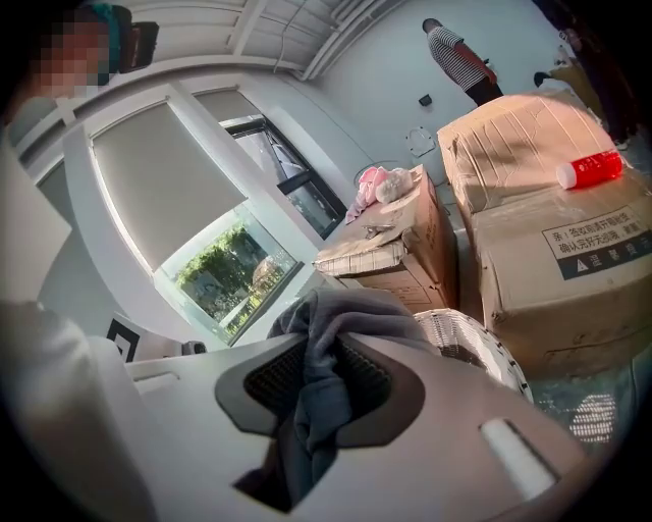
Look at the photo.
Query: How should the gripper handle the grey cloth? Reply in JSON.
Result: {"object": "grey cloth", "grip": "gentle pinch on a fold", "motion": "lift slowly", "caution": "avoid snagging the fabric"}
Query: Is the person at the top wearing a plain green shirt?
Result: No, the shirt is striped.
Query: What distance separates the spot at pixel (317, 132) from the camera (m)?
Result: 1.41 m
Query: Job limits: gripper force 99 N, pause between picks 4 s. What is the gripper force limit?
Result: 99 N
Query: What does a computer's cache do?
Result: It keeps frequently used data close at hand so it can be accessed faster.
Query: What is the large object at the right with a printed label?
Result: A cardboard box
